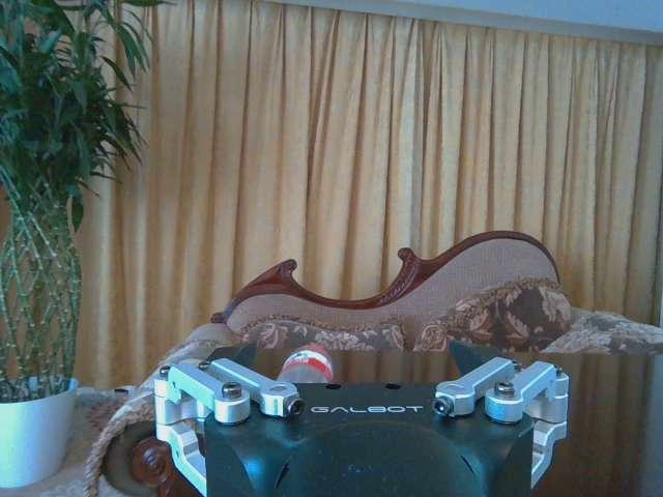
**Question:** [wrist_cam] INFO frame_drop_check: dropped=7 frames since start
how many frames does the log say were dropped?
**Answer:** The log says 7 frames were dropped since start.

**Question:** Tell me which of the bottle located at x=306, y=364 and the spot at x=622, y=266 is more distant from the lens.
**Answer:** The spot at x=622, y=266.

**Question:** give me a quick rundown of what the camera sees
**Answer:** A dark gripper with silver metal linkages fills the bottom of the frame, with a dark glossy surface and a red and white labelled bottle just beyond it. Behind that is an ornate sofa with a carved wooden frame, in front of long yellowish curtains. A tall plant with woven stems stands in a white pot on the left.

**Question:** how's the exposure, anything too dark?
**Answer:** a bit dim, foreground darkest

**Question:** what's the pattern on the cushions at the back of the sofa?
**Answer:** floral / leafy print

